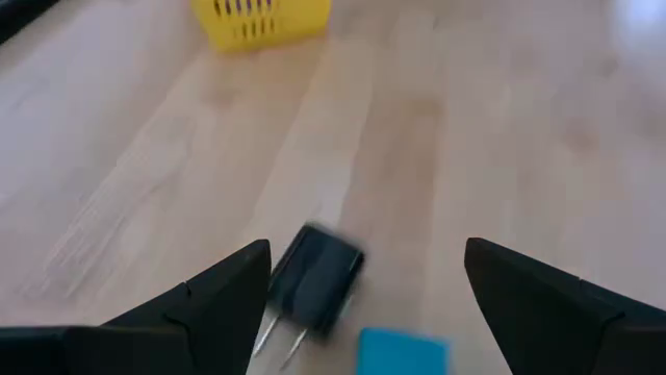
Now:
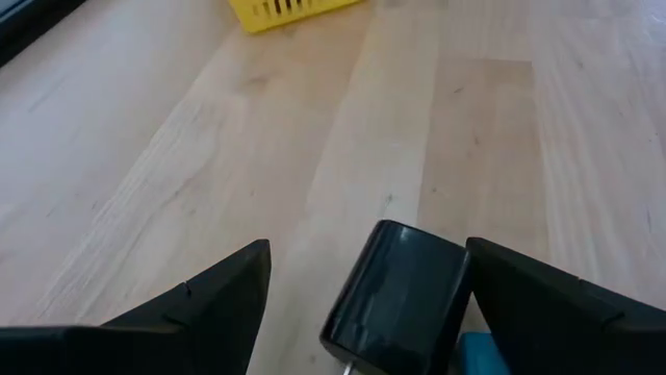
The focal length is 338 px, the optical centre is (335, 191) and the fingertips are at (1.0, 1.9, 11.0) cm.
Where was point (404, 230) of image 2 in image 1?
[318, 236]
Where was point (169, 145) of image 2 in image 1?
[147, 151]
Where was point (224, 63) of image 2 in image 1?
[196, 77]
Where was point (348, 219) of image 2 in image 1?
[285, 222]
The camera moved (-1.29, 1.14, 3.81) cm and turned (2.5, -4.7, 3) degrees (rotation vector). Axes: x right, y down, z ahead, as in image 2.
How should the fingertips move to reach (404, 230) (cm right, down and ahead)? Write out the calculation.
In image 1: (318, 236)
Lens distortion: small
Without the rotation = (318, 236) rotated by (-2.5, 4.7, -3) degrees = (348, 251)
Parallax in x = 348 - 404 = -56 px
Pixels from centre = 348 - 335 = 13 px
Depth = (focal length × move right - pixels from centre × move ahead) / parallax = (338 × (-1.29) - 13 × 3.81) / (-56) = (-436.02 - 49.53) / (-56) = -485.55 / (-56) = 8.7 cm
Right of the camera = (x - centre x) × depth / focal length = (404 - 335) × 8.7 / 338 = 1.8 cm
Down from the camera = (y - centre y) × depth / focal length = (230 - 191) × 8.7 / 338 = 1.0 cm
Offset = (right, down, depth) - fingertips = (1.8, 1.0, 8.7) - (1.0, 1.9, 11.0) = (0.8, -0.9, -2.3) cm
Between the fingers? maybe
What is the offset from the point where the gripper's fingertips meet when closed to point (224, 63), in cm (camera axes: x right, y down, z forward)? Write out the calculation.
In image 1: (196, 77)
Lens distortion: small
Without the rotation = (196, 77) rotated by (-2.5, 4.7, -3) degrees = (224, 103)
Parallax in y = 103 - 63 = 40 px
Pixels from centre = 103 - 191 = -88 px
Depth = (focal length × move down - pixels from centre × move ahead) / parallax = (338 × 1.14 - (-88) × 3.81) / 40 = (385.32 - (-335.28)) / 40 = 720.6 / 40 = 18.0 cm
Right of the camera = (x - centre x) × depth / focal length = (224 - 335) × 18.0 / 338 = -5.9 cm
Down from the camera = (y - centre y) × depth / focal length = (63 - 191) × 18.0 / 338 = -6.8 cm
Offset = (right, down, depth) - fingertips = (-5.9, -6.8, 18.0) - (1.0, 1.9, 11.0) = (-6.9, -8.7, 7.0) cm
Between the fingers? no
